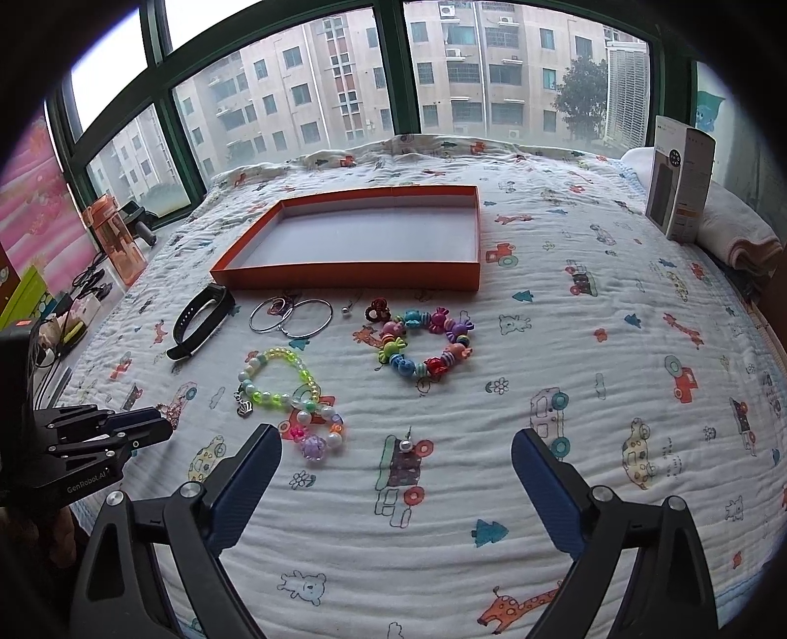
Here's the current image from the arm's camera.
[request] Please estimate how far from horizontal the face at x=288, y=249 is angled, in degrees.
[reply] Around 1°.
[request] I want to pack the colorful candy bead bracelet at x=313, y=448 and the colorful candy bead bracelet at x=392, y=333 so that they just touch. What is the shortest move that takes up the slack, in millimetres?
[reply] Around 47 millimeters.
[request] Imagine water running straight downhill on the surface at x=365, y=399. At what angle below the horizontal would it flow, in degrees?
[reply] Around 0°.
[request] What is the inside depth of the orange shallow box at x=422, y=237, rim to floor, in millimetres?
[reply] Around 27 millimeters.
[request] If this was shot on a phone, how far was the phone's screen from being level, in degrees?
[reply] Around 47°.
